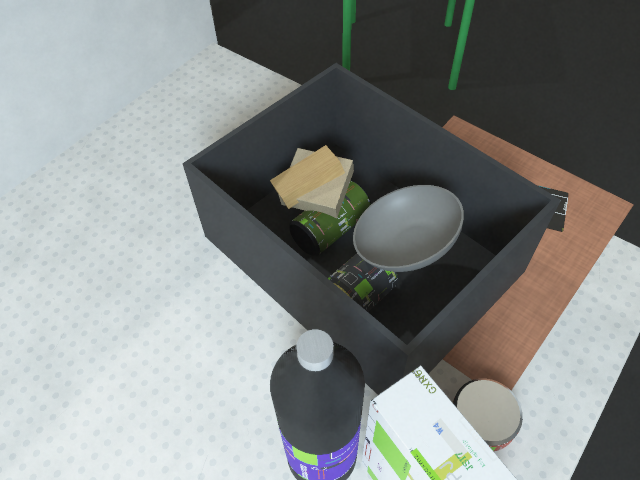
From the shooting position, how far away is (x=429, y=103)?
6.569 ft

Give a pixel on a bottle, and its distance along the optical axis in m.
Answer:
(318, 407), 0.492 m

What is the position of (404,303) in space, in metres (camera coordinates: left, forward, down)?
(-0.123, 0.837, 0.093)

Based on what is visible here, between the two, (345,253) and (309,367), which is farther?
(345,253)

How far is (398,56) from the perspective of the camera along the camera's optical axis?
2.158m

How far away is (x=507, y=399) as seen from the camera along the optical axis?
718mm

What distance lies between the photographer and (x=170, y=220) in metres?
0.940

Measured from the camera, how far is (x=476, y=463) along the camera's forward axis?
49.5 cm

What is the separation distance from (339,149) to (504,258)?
0.426 m

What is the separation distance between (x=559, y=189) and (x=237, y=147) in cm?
53.9

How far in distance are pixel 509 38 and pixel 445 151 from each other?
1.626m

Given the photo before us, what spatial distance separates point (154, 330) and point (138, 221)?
0.207 m

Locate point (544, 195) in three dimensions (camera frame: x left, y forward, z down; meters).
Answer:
(-0.288, 0.734, -0.057)

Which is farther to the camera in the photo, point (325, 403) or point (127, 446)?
point (127, 446)

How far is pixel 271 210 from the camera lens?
94.3cm

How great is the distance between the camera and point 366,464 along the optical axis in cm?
68.7

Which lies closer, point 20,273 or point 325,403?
point 325,403

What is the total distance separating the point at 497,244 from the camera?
33.98 inches
